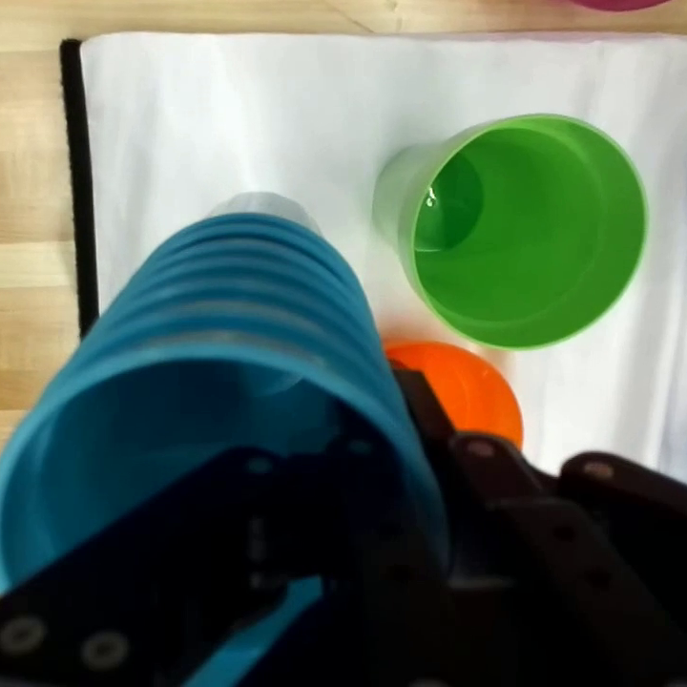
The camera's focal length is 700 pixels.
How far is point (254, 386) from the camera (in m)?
0.22
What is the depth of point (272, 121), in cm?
39.4
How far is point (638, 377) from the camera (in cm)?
44.1
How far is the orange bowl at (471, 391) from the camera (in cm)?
41.5
